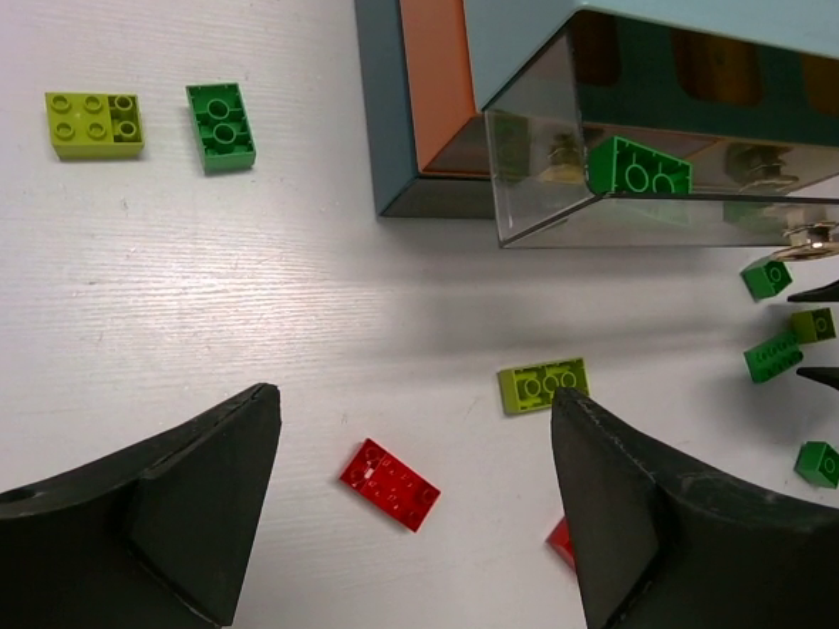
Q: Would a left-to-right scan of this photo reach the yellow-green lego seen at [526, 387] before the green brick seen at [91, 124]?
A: no
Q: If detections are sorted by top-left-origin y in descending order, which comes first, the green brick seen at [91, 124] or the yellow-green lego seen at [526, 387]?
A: the yellow-green lego
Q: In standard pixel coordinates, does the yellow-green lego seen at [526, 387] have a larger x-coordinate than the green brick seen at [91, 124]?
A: yes
